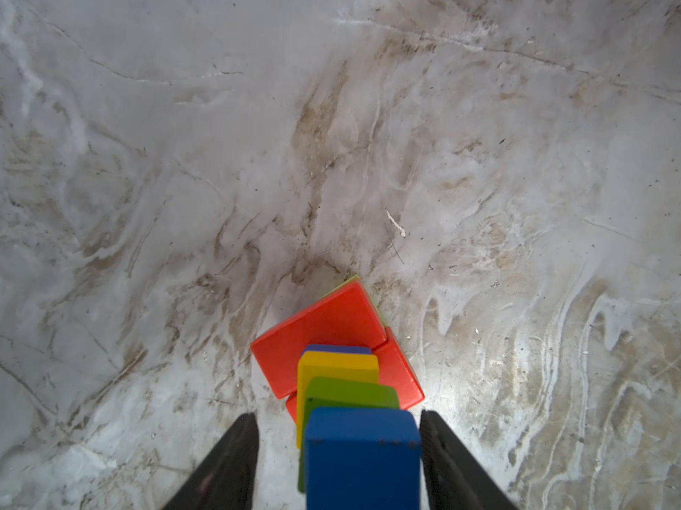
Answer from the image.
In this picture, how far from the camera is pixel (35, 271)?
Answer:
Its depth is about 19.5 centimetres.
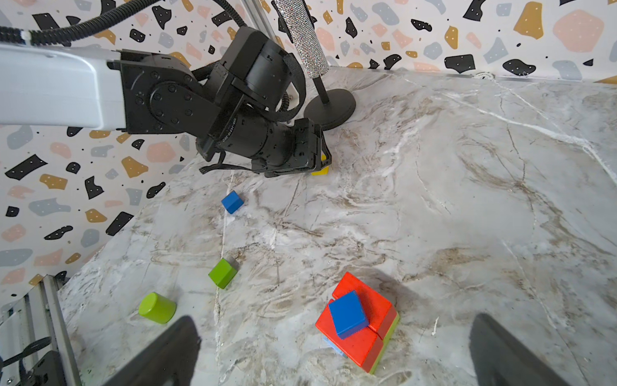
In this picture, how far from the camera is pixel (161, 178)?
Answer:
Its depth is about 74.1 centimetres.
